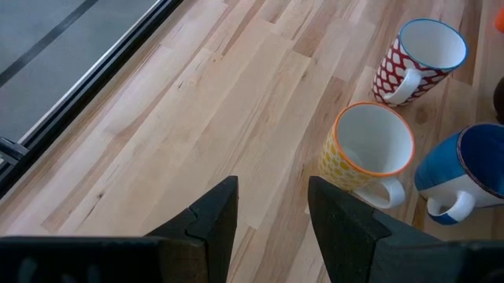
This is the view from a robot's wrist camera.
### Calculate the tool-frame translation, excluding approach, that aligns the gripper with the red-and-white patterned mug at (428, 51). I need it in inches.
8.7 inches to the right, 2.2 inches up

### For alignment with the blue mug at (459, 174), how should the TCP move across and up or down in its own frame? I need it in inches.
8.1 inches to the right, 2.6 inches down

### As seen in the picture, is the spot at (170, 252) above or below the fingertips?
below

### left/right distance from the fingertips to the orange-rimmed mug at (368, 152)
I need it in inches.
5.5 inches to the right

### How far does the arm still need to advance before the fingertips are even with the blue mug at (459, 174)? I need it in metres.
0.144 metres

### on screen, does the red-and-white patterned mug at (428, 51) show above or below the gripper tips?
above

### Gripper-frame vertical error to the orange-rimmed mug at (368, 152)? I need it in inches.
2.7 inches down

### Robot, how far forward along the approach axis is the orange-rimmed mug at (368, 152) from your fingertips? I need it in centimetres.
21.6 centimetres

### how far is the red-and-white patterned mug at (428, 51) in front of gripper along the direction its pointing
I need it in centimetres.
26.4 centimetres

